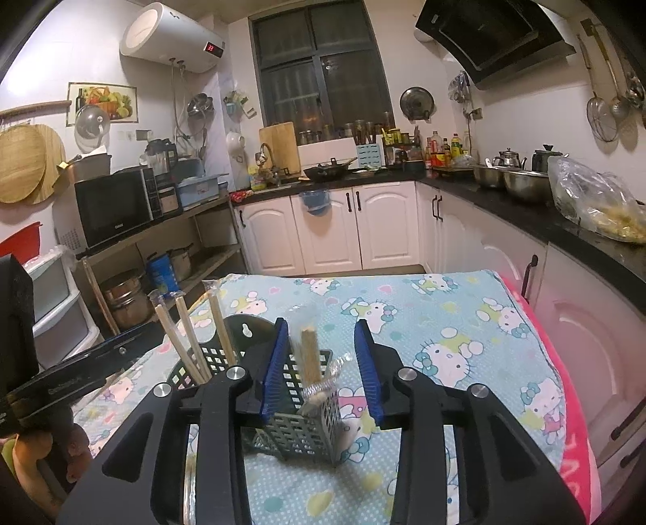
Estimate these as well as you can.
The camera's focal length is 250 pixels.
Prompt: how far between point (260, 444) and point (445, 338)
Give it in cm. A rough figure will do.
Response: I'd say 32 centimetres.

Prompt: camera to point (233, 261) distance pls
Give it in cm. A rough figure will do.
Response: Roughly 174 centimetres from the viewpoint.

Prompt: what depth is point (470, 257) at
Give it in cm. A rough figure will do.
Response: Roughly 76 centimetres from the viewpoint.

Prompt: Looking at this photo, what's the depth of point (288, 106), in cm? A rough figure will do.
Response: Approximately 194 centimetres.

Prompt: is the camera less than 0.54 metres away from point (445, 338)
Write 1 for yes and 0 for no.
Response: 1

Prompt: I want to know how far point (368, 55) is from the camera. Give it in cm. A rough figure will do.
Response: The depth is 156 centimetres.

